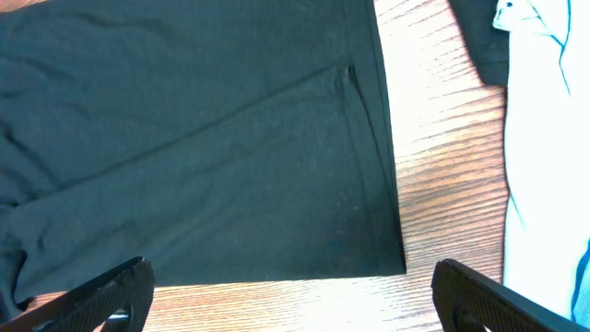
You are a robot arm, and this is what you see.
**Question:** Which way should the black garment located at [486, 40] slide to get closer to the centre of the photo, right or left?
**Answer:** left

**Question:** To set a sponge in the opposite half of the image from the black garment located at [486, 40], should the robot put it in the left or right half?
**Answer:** left

